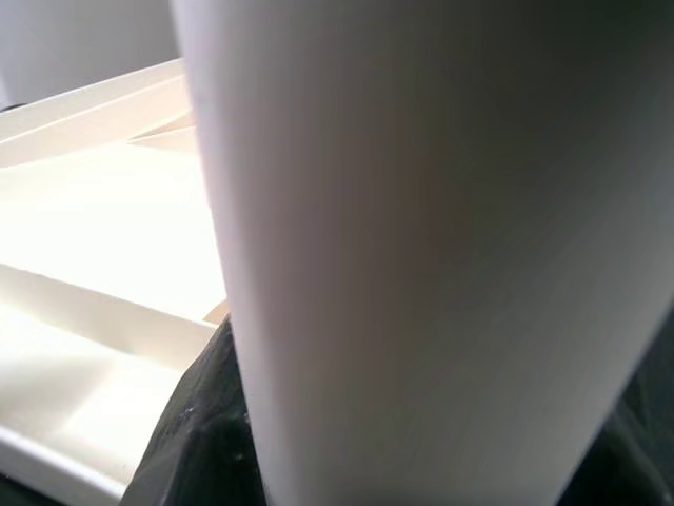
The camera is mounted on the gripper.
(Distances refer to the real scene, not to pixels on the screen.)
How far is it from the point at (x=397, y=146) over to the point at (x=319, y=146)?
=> 0.9 cm.
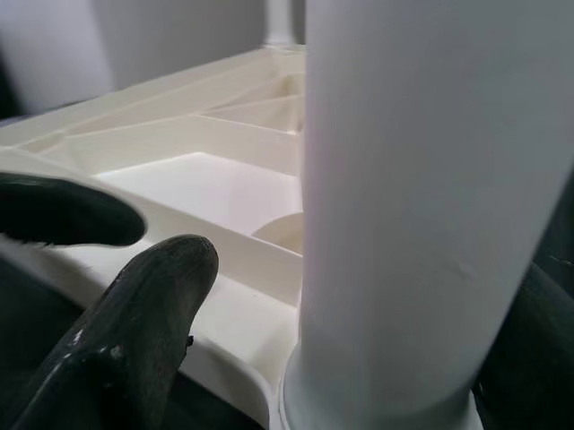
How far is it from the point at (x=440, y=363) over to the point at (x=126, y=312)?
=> 5.4 cm.
